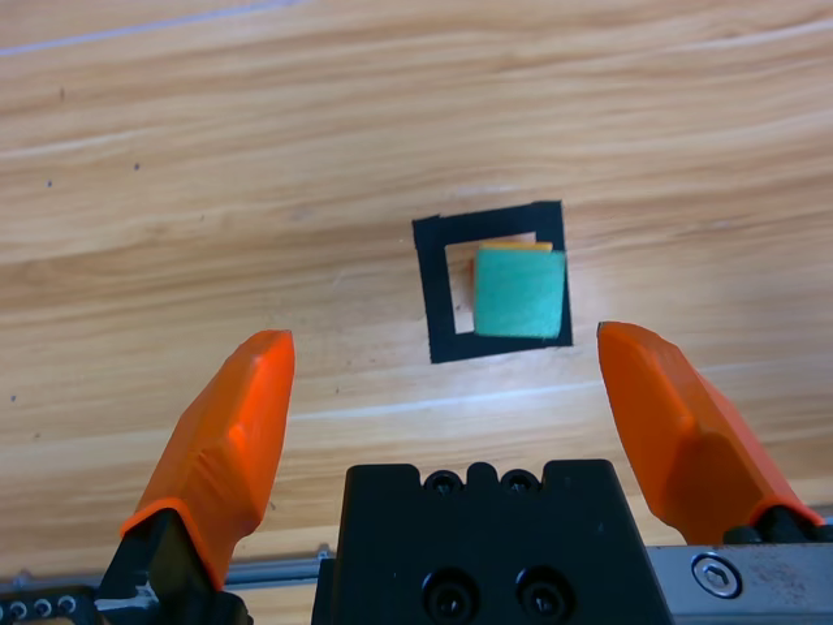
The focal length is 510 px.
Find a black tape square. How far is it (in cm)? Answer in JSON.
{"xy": [539, 218], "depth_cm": 35.0}
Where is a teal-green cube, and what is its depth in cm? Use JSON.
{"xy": [518, 283], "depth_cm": 27.7}
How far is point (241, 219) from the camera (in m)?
0.362
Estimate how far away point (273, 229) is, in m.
0.362
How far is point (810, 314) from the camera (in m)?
0.350
